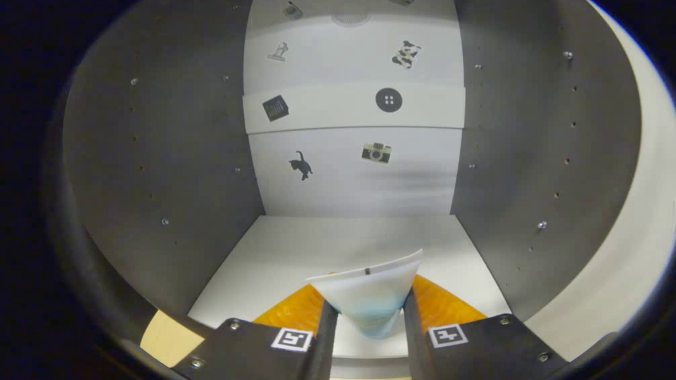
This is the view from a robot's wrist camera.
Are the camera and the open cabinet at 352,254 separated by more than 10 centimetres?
yep
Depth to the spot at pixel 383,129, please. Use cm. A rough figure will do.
approx. 32 centimetres
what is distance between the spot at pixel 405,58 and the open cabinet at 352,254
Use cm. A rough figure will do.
approx. 34 centimetres
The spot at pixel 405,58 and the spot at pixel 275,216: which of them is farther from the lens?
the spot at pixel 275,216
